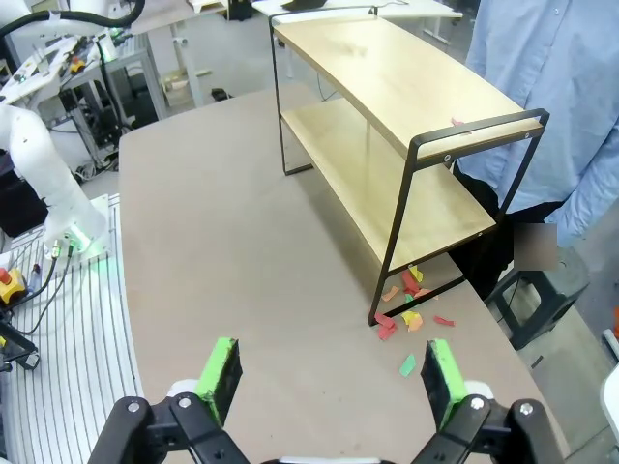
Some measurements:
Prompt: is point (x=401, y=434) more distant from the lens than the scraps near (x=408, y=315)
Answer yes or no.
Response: No.

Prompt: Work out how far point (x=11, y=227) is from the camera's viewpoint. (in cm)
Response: About 173.8 cm from the camera.

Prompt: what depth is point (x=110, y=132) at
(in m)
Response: Close to 2.013 m.

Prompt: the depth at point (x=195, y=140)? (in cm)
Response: Estimated at 88.4 cm.

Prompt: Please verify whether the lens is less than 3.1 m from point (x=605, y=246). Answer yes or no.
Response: Yes.

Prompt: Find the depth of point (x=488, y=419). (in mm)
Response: 85 mm from the camera.

